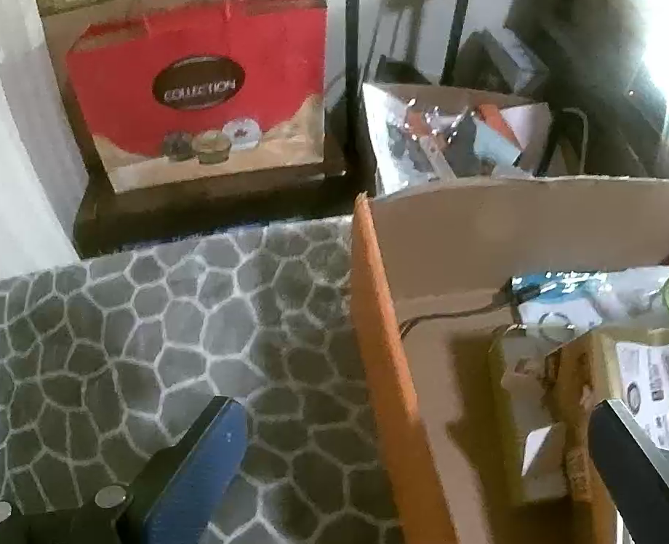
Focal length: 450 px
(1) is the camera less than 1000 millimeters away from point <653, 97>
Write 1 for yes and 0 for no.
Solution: 1
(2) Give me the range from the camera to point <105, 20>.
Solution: 480 millimeters
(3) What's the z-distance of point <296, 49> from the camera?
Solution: 502 millimeters
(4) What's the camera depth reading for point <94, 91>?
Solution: 476 millimeters
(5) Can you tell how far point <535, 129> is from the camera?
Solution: 679 millimeters
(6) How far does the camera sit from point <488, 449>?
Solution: 223 millimeters
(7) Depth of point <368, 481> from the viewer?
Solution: 219 millimeters
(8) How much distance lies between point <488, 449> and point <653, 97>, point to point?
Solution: 543 millimeters
